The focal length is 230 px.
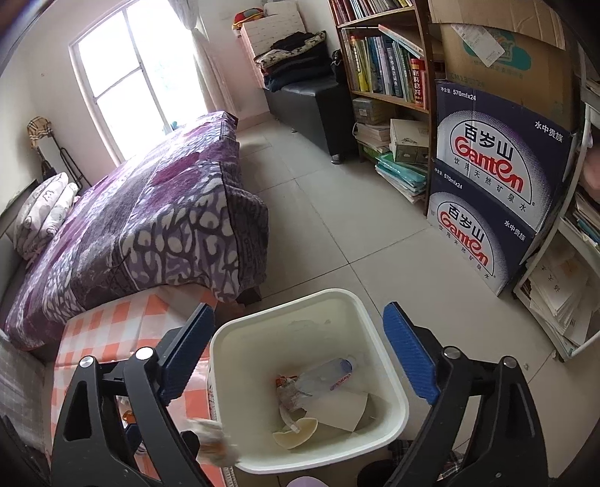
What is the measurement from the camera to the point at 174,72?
1.560 meters

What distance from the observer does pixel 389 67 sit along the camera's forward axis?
579mm

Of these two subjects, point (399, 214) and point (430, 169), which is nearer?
point (430, 169)

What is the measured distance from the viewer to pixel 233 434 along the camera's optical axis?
0.213 metres

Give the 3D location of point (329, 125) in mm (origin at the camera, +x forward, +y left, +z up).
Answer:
(924, -131, 528)

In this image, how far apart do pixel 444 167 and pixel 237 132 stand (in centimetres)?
209.5

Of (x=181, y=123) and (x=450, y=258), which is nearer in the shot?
(x=450, y=258)

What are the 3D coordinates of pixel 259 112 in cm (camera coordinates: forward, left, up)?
(207.4, 41.5, 135.7)

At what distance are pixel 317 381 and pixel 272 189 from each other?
2.885 feet

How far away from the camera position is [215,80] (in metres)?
1.648

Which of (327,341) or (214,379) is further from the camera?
(327,341)

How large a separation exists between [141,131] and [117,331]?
2.467 m

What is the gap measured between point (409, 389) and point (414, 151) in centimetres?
67.0

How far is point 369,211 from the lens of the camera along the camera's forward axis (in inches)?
31.85

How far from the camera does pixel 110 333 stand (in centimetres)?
34.1

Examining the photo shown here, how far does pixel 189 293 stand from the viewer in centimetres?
48.1

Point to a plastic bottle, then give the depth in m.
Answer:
[329, 372], 0.421 m

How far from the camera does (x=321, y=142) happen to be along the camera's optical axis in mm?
1065
